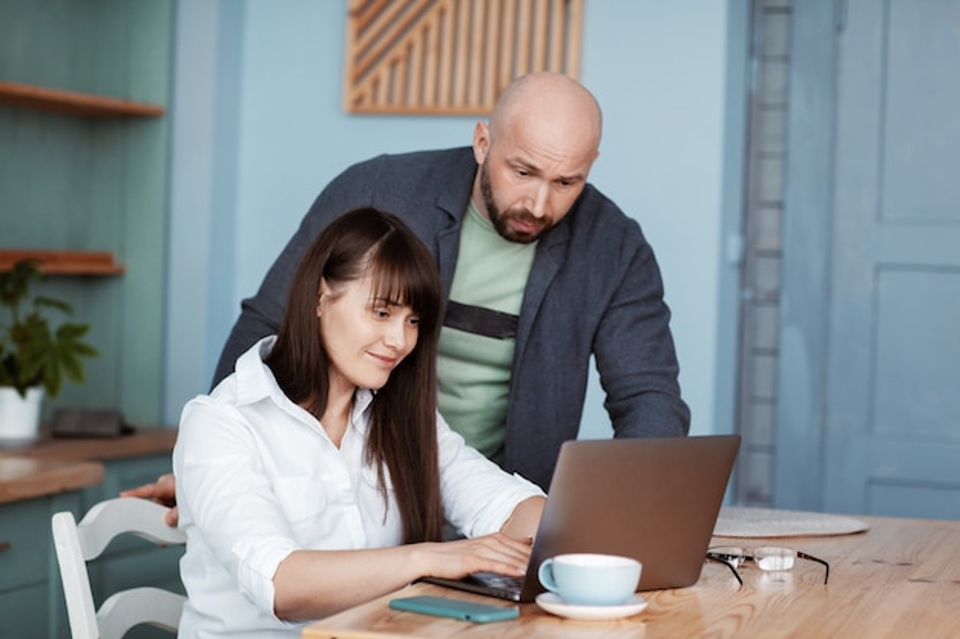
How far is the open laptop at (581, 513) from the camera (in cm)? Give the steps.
Opposite edges: (425, 581), (702, 569)
Physical size ≈ 32.5 cm
Size in the image = √((702 − 425)² + (581 − 569)²) = 277 px
Focal length ≈ 1530 px
Distance from the camera = focal length × physical size ÷ size in the image = 1530 × 32.5 ÷ 277 = 179.5 cm
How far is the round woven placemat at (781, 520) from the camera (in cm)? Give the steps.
Opposite edges: (716, 521), (869, 526)
Physical size ≈ 24.7 cm
Size in the image = √((869 − 716)² + (526 − 521)²) = 153 px
Distance from the camera = focal length × physical size ÷ size in the image = 1530 × 24.7 ÷ 153 = 247.0 cm
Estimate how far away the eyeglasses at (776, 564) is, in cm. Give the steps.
Opposite edges: (706, 554), (831, 569)
Physical size ≈ 16.8 cm
Size in the image = √((831 − 706)² + (569 − 554)²) = 126 px
Distance from the camera = focal length × physical size ÷ size in the image = 1530 × 16.8 ÷ 126 = 204.0 cm
